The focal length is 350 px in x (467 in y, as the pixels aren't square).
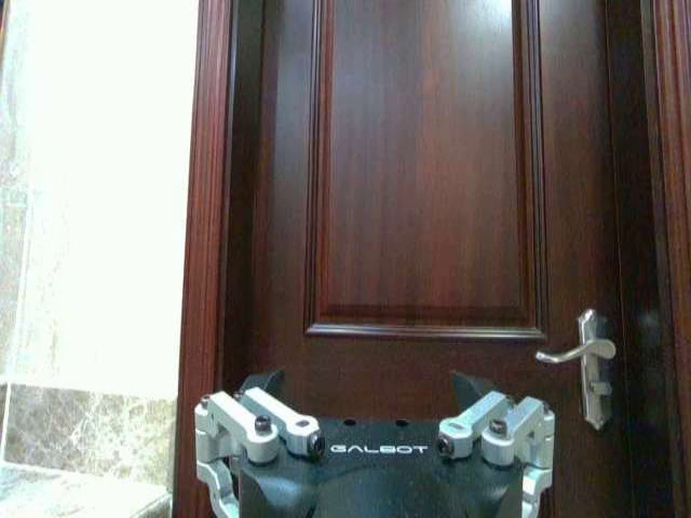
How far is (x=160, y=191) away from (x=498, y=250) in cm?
65.1

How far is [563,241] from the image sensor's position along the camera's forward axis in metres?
0.626

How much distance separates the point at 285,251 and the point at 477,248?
375 mm

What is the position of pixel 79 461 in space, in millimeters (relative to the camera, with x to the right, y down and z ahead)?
(-499, 276, 636)

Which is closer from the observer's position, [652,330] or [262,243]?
[652,330]

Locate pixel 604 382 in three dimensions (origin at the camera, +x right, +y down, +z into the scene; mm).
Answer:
(419, 152, 578)

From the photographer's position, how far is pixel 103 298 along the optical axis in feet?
2.234

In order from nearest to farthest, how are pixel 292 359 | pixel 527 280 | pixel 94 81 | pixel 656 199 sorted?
1. pixel 656 199
2. pixel 527 280
3. pixel 292 359
4. pixel 94 81

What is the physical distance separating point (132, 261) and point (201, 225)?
171mm

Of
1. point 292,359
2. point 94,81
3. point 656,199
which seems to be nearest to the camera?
point 656,199

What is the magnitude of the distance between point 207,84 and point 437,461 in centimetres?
68.5

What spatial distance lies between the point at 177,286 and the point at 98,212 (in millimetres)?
224

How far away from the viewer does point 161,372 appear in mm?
640

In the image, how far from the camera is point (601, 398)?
22.76 inches

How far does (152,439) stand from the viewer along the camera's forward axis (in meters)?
0.613

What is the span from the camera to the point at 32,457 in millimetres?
652

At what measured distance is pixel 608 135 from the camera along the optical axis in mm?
628

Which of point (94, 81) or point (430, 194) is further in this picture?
point (94, 81)

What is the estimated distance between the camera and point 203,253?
62.3 cm

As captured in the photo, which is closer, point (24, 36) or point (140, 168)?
point (140, 168)

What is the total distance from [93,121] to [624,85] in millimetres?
1019

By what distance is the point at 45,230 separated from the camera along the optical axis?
726mm

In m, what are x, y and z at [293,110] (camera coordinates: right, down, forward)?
(-0.123, -0.239, 0.744)
